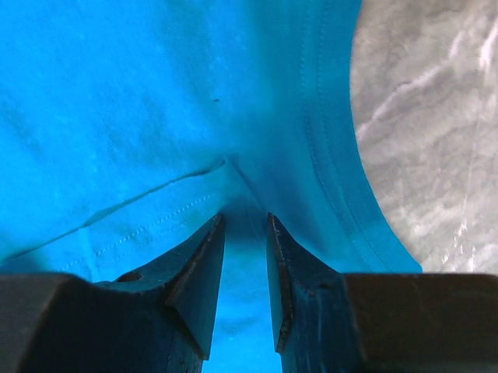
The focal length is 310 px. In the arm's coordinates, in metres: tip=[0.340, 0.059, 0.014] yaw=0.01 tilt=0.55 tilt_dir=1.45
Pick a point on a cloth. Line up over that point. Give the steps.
Cloth: pixel (154, 116)
Where the gripper would land: (244, 221)
Gap right in the picture ≈ -0.036 m
Gap up in the picture ≈ 0.052 m
Picture right, in the arm's axes = (cos(yaw), sin(yaw)) = (cos(0.01), sin(0.01)) = (1.000, 0.010)
Picture up, in the arm's axes = (-sin(yaw), cos(yaw)) = (-0.010, 1.000)
Move = gap right × picture right + gap up × picture up = -0.036 × (1.000, 0.010) + 0.052 × (-0.010, 1.000) = (-0.037, 0.052) m
Goal = tip + move = (0.340, 0.059) + (-0.037, 0.052) = (0.303, 0.111) m
Length of the move = √((-0.037)² + 0.052²) = 0.064 m
Already lined up (within 0.02 m)? 0.064 ≥ 0.02, so no
